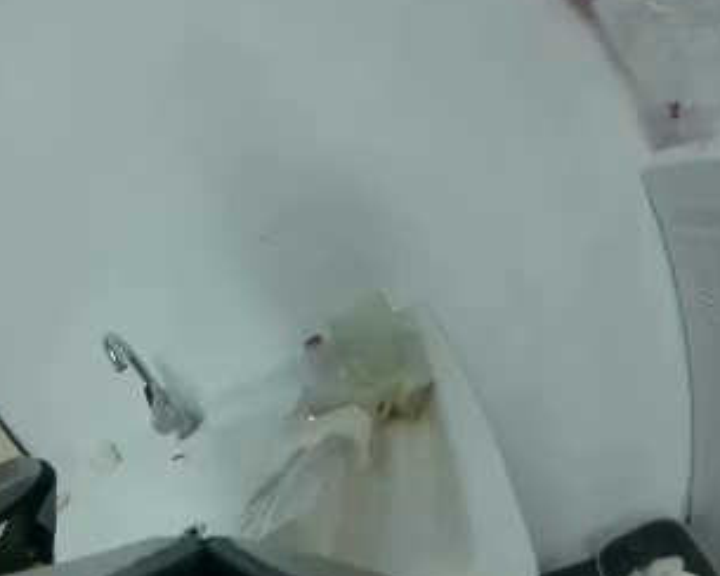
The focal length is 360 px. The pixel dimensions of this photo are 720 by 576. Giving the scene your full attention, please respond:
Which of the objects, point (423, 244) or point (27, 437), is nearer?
point (423, 244)

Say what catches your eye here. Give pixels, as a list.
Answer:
- bag [326,444]

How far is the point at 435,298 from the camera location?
0.59m

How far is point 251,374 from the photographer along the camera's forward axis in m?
0.63

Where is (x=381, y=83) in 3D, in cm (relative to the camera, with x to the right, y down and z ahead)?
(4.7, -29.8, 53.2)

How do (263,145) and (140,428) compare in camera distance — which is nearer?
(263,145)

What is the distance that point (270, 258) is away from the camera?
0.59 meters

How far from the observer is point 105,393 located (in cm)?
65.6

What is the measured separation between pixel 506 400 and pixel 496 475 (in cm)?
44.3

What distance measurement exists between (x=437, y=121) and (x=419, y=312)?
0.28m

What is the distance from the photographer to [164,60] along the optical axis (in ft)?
1.72

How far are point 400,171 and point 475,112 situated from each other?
139 mm

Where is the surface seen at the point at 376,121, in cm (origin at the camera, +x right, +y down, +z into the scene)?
(3.5, -24.4, 54.5)

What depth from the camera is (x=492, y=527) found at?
17.7 centimetres

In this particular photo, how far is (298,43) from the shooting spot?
20.53 inches

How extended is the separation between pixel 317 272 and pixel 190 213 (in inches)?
9.66

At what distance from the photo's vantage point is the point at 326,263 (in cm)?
58.9

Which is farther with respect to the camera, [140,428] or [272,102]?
[140,428]
